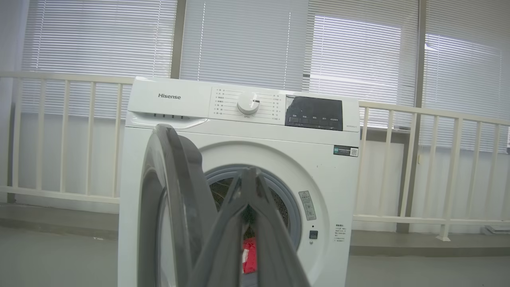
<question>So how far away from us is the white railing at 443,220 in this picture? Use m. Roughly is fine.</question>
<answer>Around 1.27 m</answer>
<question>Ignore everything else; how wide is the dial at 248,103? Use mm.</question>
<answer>Around 52 mm</answer>
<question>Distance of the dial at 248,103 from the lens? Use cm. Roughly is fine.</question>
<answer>Around 46 cm</answer>
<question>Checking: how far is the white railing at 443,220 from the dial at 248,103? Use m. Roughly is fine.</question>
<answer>Around 1.65 m</answer>
